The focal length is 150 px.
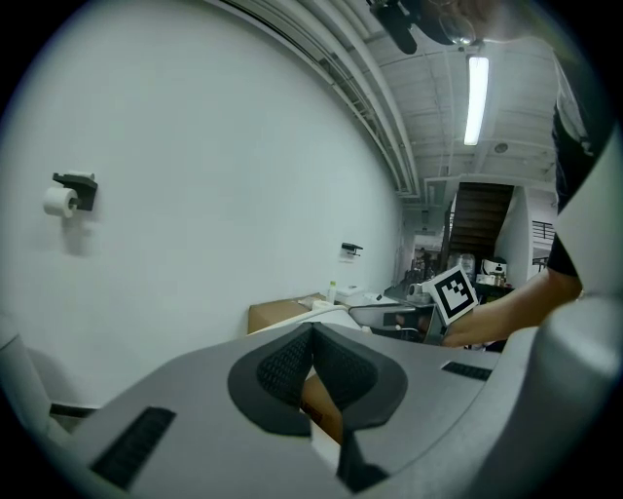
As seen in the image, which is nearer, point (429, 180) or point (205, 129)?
point (205, 129)

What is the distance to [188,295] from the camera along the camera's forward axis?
19.77 inches

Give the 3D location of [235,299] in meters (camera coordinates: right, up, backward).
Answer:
(-0.364, -0.237, -0.660)

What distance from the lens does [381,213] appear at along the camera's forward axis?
6.878ft

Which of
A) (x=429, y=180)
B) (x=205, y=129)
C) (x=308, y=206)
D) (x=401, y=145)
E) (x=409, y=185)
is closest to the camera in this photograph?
(x=205, y=129)

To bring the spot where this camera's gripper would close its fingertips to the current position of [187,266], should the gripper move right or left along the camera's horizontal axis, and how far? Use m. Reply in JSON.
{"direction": "left", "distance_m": 0.501}

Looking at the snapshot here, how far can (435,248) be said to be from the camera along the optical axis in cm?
330.4

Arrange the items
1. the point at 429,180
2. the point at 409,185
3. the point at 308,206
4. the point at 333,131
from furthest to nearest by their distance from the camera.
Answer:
the point at 409,185
the point at 429,180
the point at 333,131
the point at 308,206

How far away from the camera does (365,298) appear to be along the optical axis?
1.667 metres

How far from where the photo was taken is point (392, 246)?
2.863 m

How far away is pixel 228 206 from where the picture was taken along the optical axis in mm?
597

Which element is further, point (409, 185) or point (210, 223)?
point (409, 185)

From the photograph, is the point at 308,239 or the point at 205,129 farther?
the point at 308,239

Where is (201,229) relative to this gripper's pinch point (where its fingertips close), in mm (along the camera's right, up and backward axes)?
(-450, 143, -417)

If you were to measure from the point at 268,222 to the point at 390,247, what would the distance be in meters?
2.694

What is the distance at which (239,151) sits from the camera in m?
0.588

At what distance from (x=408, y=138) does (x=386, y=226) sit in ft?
4.625

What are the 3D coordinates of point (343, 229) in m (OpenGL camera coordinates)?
(0.303, 0.197, -1.312)

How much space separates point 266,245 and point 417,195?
3393 mm

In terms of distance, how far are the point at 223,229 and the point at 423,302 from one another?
0.710m

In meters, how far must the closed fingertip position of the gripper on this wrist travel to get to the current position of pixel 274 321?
0.579

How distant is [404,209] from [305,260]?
3.885 metres

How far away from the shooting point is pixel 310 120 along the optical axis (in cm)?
87.2

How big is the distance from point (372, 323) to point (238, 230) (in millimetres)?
647

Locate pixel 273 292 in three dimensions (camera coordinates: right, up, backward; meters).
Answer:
(-0.211, -0.241, -0.823)

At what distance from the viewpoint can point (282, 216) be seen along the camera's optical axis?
82.2 centimetres

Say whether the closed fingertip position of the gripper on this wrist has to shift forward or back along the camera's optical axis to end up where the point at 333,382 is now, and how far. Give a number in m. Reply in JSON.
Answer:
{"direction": "back", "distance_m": 0.038}
